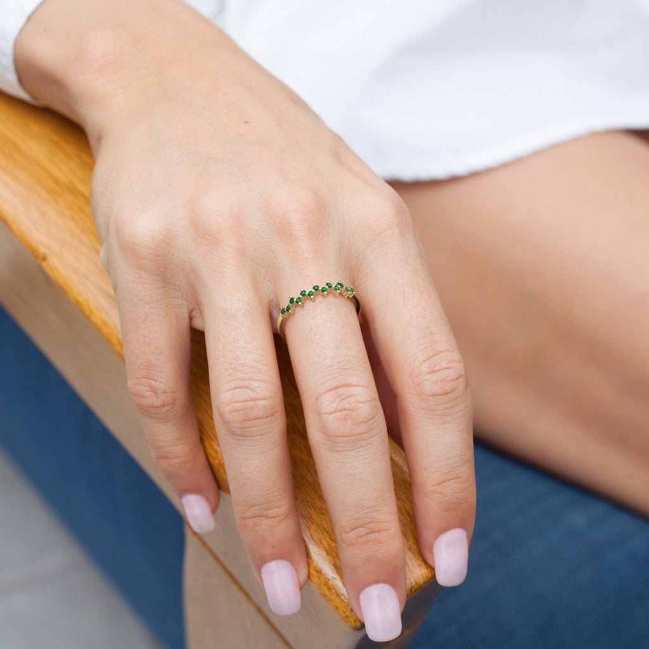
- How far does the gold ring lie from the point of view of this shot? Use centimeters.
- 25.5 centimeters
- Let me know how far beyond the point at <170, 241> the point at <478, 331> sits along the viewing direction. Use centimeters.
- 7.6 centimeters
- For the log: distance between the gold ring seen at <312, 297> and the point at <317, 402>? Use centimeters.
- 2.5 centimeters
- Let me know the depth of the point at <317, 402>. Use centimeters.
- 24.9 centimeters
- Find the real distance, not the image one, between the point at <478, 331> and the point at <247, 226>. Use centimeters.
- 10.3 centimeters
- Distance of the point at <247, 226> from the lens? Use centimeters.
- 26.5 centimeters
